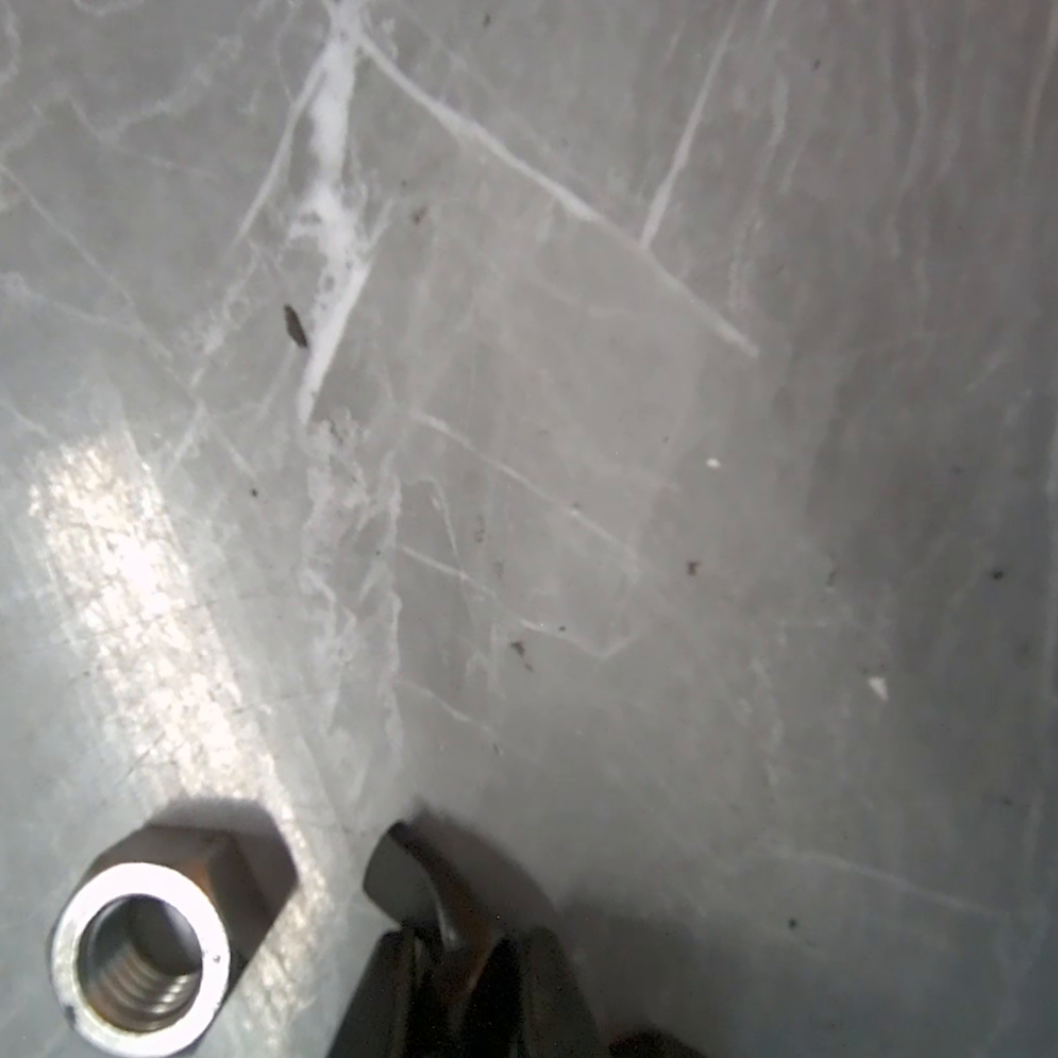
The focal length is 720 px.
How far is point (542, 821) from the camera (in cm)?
10.1
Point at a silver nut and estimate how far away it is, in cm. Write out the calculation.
Location: (123, 930)
Edge pixels: (77, 887), (234, 984)
Size in the image = √((234 − 77)² + (984 − 887)²) = 185 px
True size ≈ 2.3 cm
Depth = focal length × true size / size in the image = 720 × 2.3 / 185 = 9.0 cm
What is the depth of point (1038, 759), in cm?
9.6
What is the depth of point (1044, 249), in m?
0.10
